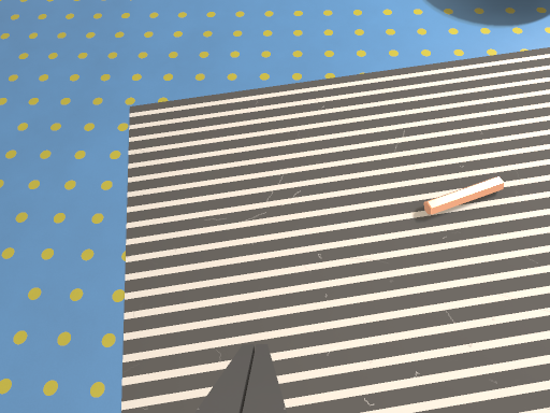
estimated depth of pixel (523,368) ... 0.228 m
3D distance between pixel (218,369) and pixel (345,289) ... 0.084 m
pixel (218,369) depth (from camera) ... 0.234 m
pixel (510,401) range from camera ... 0.220 m
pixel (139,144) depth estimate ... 0.314 m
camera-to-pixel (167,65) distance ... 0.355 m
pixel (345,289) depth (from camera) ... 0.253 m
depth of pixel (538,317) ... 0.240 m
